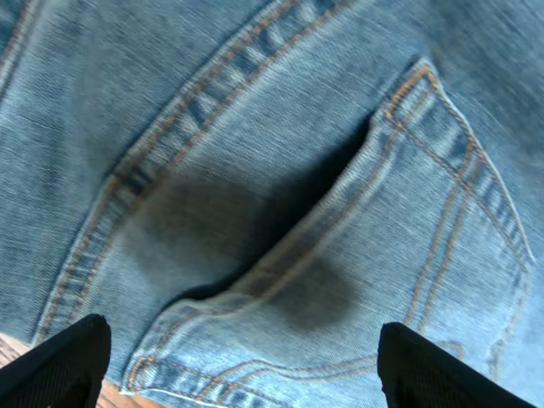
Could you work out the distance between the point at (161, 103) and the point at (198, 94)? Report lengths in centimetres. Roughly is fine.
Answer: About 1 centimetre, straight-line.
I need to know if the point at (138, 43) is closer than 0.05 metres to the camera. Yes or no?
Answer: No
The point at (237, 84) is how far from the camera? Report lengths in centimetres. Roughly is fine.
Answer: It's about 9 centimetres away.
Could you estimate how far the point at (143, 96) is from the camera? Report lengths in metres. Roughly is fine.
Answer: The point at (143, 96) sits about 0.09 metres away.
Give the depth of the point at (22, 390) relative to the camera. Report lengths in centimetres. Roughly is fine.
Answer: The depth is 6 centimetres.
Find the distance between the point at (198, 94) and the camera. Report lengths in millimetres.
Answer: I'd estimate 88 millimetres.
